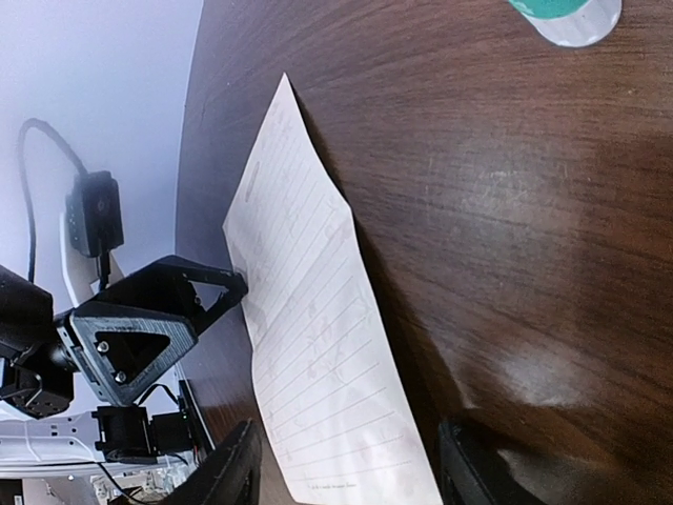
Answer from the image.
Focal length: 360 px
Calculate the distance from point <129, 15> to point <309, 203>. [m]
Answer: About 0.599 meters.
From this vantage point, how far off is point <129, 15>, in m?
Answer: About 0.449 meters.
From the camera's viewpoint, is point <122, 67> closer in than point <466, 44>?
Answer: Nope.
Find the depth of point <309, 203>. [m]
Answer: About 0.157 meters.
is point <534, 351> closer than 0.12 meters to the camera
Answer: Yep.
